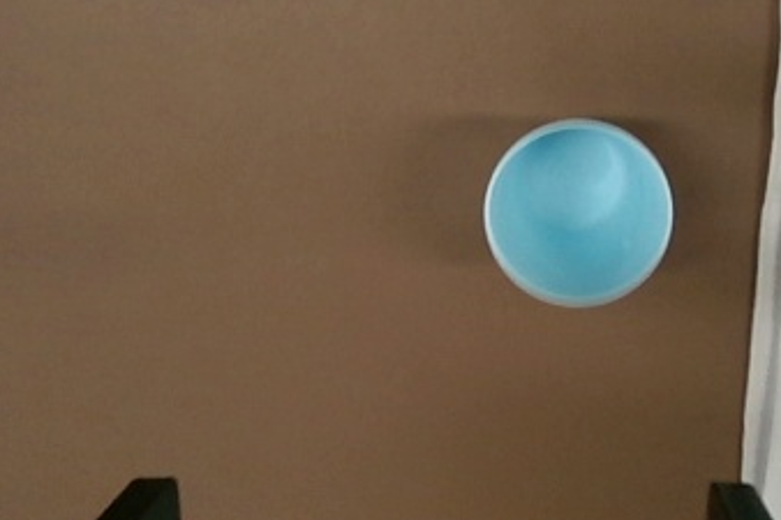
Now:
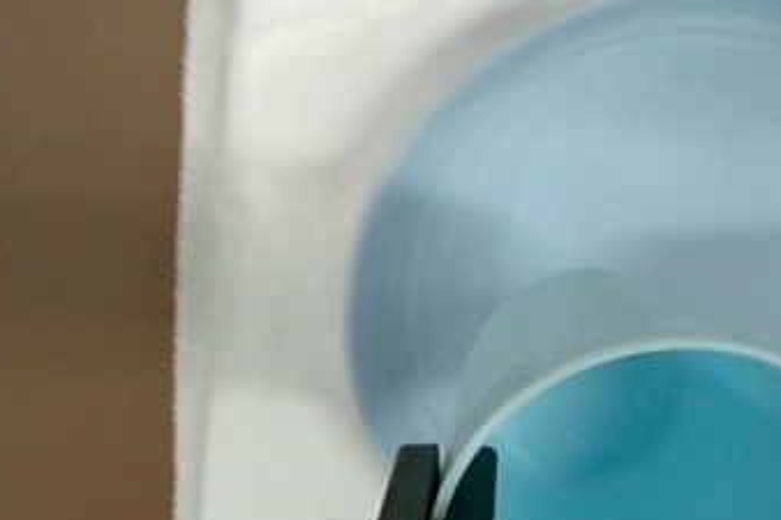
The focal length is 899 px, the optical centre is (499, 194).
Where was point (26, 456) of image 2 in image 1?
[649, 480]
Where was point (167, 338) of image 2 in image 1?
[741, 397]
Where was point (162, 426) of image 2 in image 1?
[736, 453]
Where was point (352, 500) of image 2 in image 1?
out of view
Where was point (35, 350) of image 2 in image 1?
[659, 412]
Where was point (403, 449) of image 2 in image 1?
on the gripper
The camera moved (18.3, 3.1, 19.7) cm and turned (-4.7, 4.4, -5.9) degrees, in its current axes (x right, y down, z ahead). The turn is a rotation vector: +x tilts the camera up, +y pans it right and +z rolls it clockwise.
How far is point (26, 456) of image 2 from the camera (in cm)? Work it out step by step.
In image 1: (649, 480)
Lens distortion: small
Corrected for the turn = (649, 480) rotated by (4.7, -4.4, 5.9) degrees = (551, 409)
Shift in x = 551 - 26 = 525 px
Pixels from centre = 551 - 499 = 52 px
Depth = (focal length × move right - pixels from centre × move ahead) / shift = (899 × 18.3 - 52 × 19.7) / 525 = (16451.7 - 1024.4) / 525 = 15427.3 / 525 = 29.4 cm
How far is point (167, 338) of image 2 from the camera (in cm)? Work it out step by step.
In image 1: (741, 397)
Lens distortion: small
Corrected for the turn = (741, 397) rotated by (4.7, -4.4, 5.9) degrees = (648, 338)
Shift in x = 648 - 167 = 481 px
Pixels from centre = 648 - 499 = 149 px
Depth = (focal length × move right - pixels from centre × move ahead) / shift = (899 × 18.3 - 149 × 19.7) / 481 = (16451.7 - 2935.3) / 481 = 13516.4 / 481 = 28.1 cm
